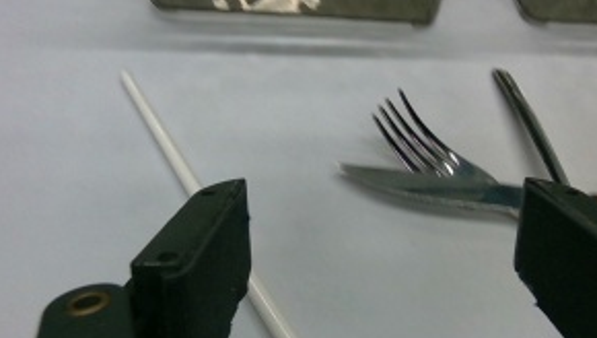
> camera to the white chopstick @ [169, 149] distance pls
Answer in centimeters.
18.8cm
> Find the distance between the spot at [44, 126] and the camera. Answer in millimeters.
193mm
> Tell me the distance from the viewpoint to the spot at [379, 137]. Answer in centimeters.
19.8cm
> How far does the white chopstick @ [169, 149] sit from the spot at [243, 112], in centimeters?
3.5cm
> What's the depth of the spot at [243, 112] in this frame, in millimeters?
202mm
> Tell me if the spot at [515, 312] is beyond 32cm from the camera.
No
